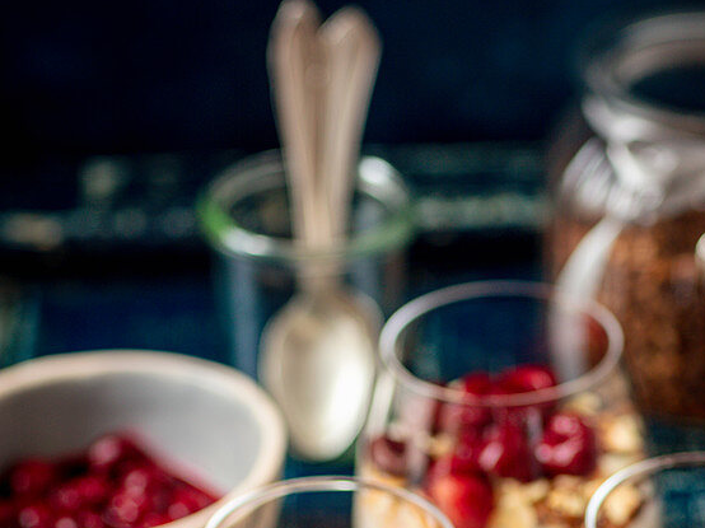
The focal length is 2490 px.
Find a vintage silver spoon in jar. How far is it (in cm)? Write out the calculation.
Pixel: (321, 227)
Edge pixels: (308, 0), (321, 458)
Span in pixels = sqrt((321 - 308)^2 + (458 - 0)^2) = 458 px
Physical span ≈ 15.2 cm
Distance = focal length * physical span / span in pixels = 2490 * 15.2 / 458 = 82.6 cm
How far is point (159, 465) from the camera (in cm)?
79.0
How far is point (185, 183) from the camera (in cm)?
94.5
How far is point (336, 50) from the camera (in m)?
0.800
